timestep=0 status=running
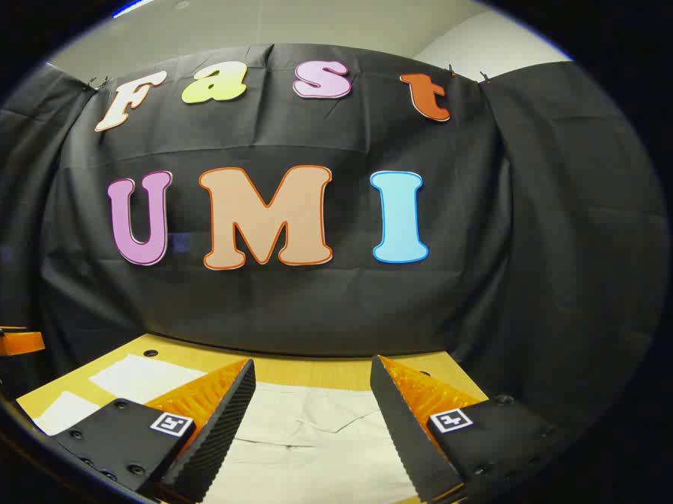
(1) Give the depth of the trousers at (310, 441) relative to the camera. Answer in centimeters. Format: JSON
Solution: {"value_cm": 32.0}
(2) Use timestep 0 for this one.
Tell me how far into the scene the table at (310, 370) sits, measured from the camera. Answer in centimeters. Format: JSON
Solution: {"value_cm": 60.2}
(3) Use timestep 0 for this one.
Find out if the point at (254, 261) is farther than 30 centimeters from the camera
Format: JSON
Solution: {"value": true}
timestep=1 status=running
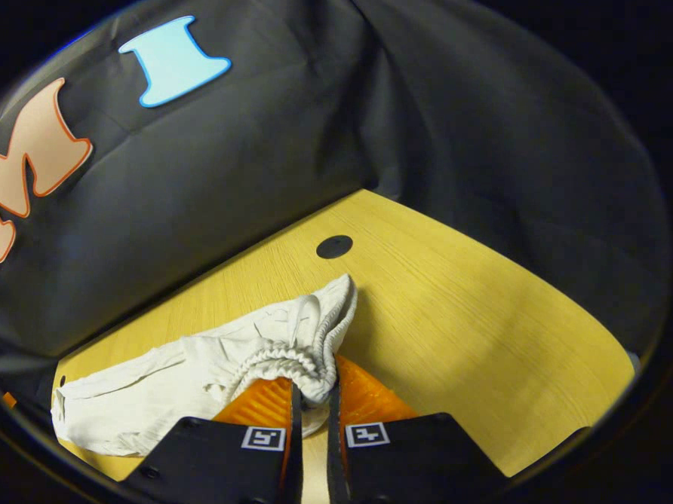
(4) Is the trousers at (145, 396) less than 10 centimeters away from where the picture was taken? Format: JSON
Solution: {"value": false}
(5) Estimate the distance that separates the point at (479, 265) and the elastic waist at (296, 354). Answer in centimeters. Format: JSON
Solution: {"value_cm": 23.6}
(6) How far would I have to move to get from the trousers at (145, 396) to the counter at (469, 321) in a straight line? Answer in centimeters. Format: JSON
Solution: {"value_cm": 38.9}
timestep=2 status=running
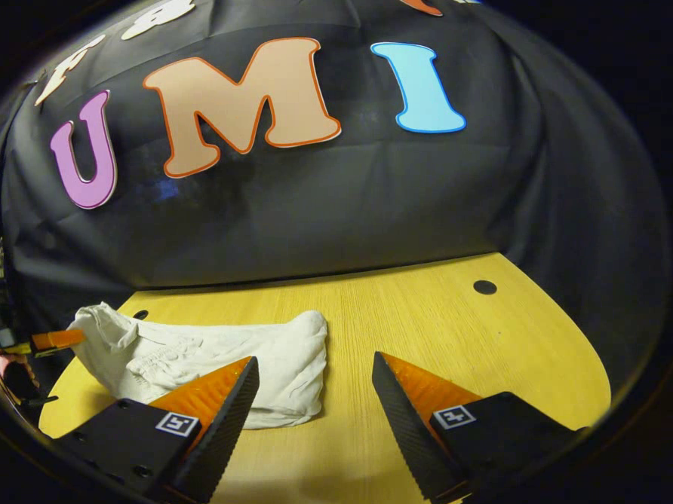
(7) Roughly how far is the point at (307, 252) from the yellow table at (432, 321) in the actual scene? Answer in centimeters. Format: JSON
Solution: {"value_cm": 30.3}
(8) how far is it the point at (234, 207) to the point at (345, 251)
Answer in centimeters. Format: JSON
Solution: {"value_cm": 26.1}
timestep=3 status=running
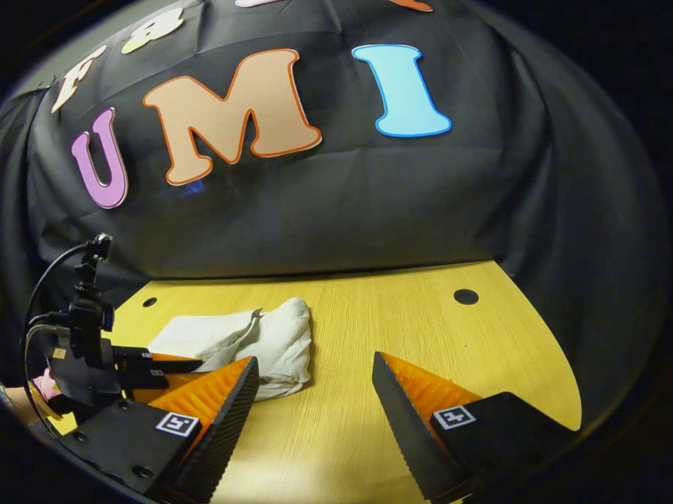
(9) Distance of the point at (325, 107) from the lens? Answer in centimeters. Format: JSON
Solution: {"value_cm": 41.1}
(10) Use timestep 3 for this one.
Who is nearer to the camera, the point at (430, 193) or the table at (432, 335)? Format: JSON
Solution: {"value": "table at (432, 335)"}
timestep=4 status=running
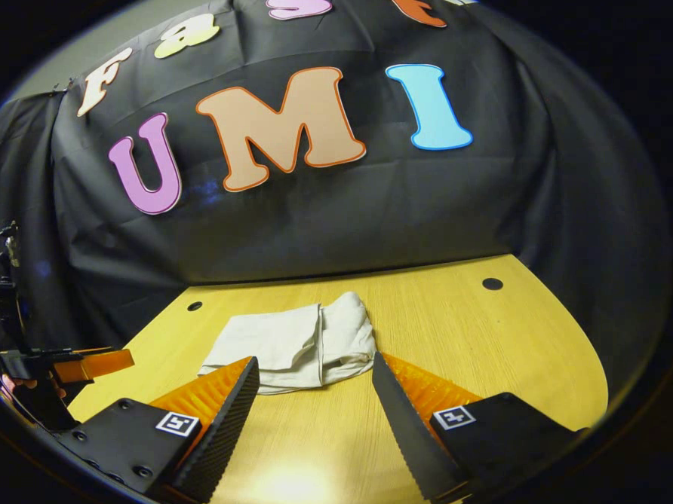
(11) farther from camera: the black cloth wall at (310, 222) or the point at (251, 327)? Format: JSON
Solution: {"value": "black cloth wall at (310, 222)"}
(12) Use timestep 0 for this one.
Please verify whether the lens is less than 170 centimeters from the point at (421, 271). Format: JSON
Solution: {"value": true}
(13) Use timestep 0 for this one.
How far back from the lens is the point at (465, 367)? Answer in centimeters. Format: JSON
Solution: {"value_cm": 76.1}
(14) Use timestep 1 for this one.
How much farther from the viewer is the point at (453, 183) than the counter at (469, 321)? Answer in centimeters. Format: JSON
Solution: {"value_cm": 34.4}
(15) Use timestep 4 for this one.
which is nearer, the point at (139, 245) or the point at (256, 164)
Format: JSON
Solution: {"value": "point at (256, 164)"}
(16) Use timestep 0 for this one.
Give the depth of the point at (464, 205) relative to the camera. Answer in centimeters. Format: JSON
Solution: {"value_cm": 70.6}
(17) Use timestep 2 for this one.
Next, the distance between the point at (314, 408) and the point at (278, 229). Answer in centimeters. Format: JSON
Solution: {"value_cm": 38.6}
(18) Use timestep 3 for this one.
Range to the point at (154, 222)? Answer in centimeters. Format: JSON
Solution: {"value_cm": 52.3}
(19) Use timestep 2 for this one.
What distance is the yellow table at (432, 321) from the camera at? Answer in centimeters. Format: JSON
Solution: {"value_cm": 41.0}
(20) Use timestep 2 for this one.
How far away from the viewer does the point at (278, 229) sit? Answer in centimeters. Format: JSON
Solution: {"value_cm": 49.3}
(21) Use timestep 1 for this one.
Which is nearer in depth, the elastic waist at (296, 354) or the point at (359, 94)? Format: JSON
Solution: {"value": "elastic waist at (296, 354)"}
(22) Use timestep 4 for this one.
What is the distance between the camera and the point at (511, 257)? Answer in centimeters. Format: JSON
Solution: {"value_cm": 59.3}
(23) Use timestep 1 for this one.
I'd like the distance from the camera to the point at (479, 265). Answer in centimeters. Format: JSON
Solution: {"value_cm": 24.9}
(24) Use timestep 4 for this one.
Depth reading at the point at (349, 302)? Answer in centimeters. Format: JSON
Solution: {"value_cm": 52.8}
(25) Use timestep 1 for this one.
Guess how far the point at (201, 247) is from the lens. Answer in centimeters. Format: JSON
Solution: {"value_cm": 37.9}
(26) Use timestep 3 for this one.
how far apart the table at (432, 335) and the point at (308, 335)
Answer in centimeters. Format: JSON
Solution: {"value_cm": 22.6}
